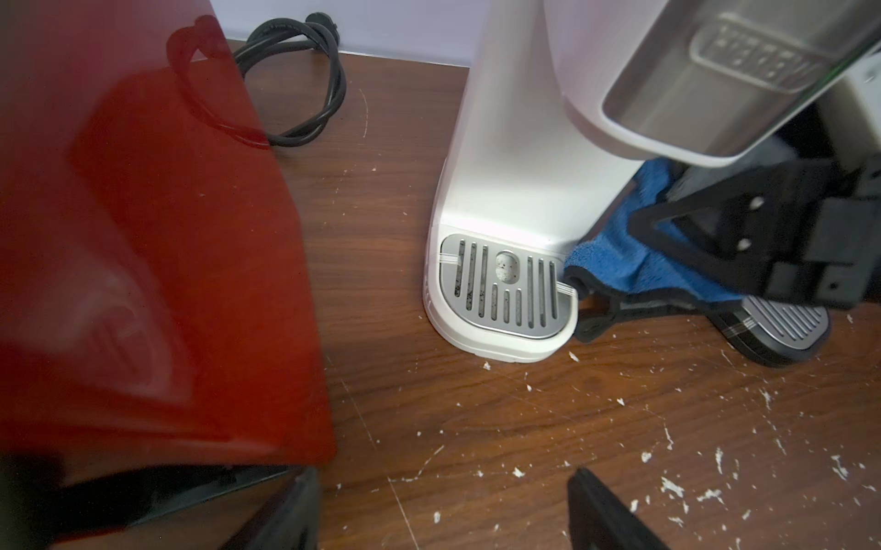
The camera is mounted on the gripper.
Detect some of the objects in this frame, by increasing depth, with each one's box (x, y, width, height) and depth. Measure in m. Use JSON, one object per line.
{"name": "blue cloth", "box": [565, 158, 177, 144], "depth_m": 0.216}
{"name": "white coffee machine", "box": [424, 0, 457, 362], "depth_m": 0.218}

